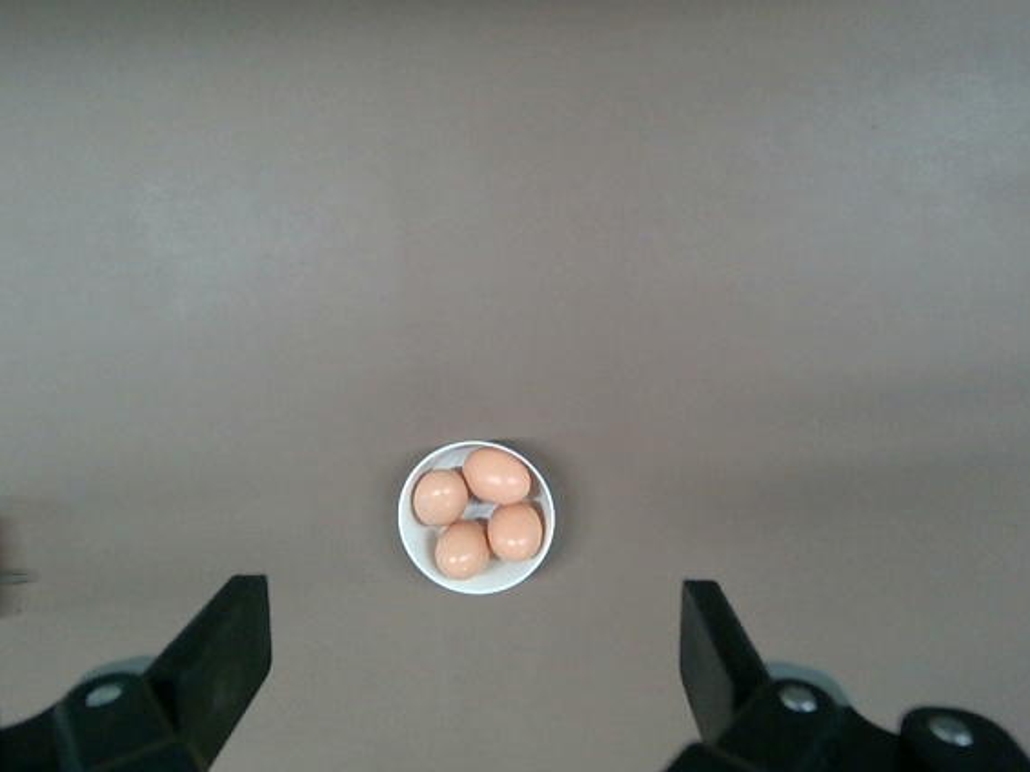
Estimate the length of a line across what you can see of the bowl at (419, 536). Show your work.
Real span ≈ 11.8 cm
Edges: (399, 518), (554, 518)
Span in the image = 554 - 399 = 155 px
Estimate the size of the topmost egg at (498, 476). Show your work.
Real span ≈ 4.9 cm
Edges: (464, 476), (530, 476)
Span in the image = 530 - 464 = 66 px
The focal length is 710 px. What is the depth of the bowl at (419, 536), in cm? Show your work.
Depth = focal length * real span / span in the image = 710 * 11.8 / 155 = 54.1 cm
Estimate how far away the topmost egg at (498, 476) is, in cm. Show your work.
Depth = focal length * real span / span in the image = 710 * 4.9 / 66 = 52.7 cm
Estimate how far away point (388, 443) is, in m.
0.571
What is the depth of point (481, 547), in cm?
52.7
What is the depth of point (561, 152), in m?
0.546
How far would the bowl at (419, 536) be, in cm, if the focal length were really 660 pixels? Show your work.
Depth = focal length * real span / span in the image = 660 * 11.8 / 155 = 50.2 cm
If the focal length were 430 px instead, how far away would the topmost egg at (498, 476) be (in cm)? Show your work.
Depth = focal length * real span / span in the image = 430 * 4.9 / 66 = 31.9 cm
